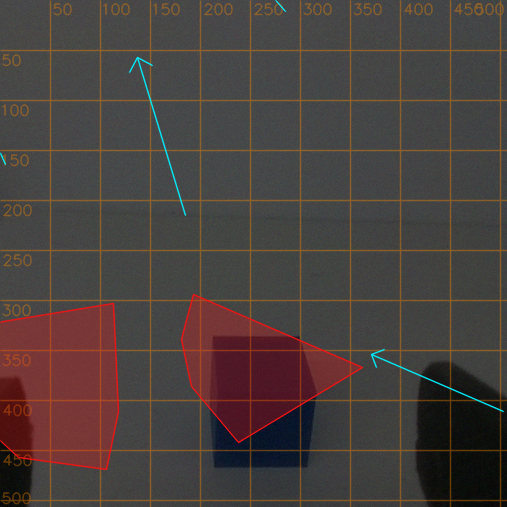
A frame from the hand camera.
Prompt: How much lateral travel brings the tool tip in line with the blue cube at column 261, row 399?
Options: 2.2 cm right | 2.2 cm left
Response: 2.2 cm right

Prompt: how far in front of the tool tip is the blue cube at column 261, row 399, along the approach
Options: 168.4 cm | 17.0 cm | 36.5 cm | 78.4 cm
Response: 17.0 cm

